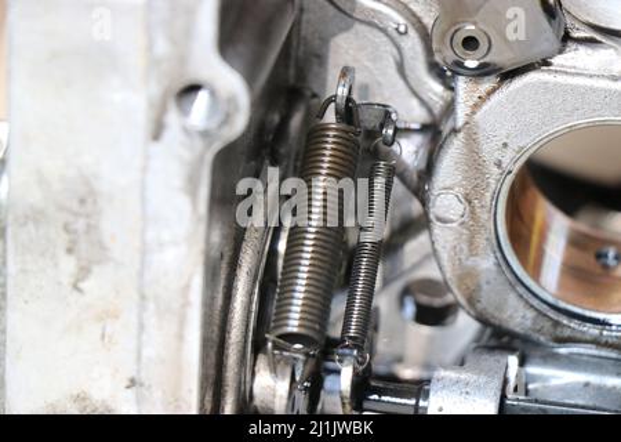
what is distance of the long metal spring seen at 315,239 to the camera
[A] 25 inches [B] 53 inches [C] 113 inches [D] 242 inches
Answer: A
